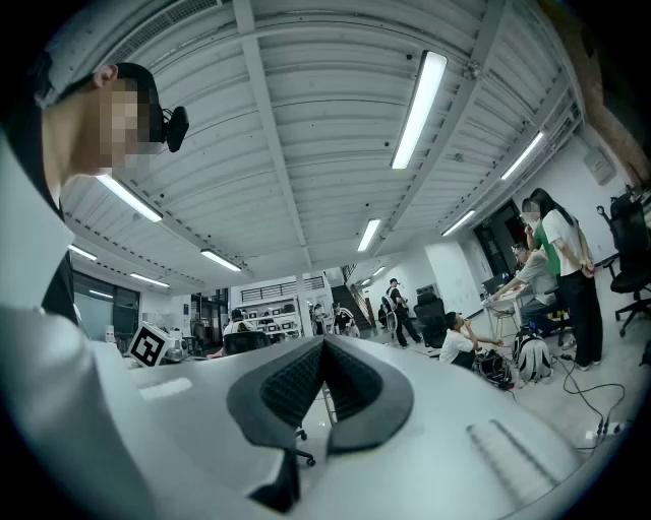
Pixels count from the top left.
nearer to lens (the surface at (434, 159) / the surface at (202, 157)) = The surface at (202, 157).
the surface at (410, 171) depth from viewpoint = 6.5 ft.
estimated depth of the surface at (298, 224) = 8.2 ft.
